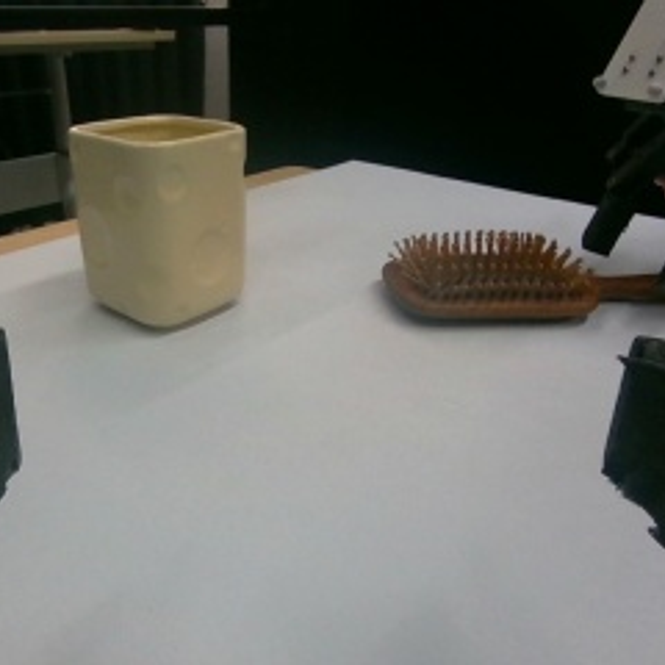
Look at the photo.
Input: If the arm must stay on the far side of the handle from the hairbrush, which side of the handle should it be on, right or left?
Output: Right
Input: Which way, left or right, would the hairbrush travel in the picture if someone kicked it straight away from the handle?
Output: Left
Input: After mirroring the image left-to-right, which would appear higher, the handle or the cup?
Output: The cup
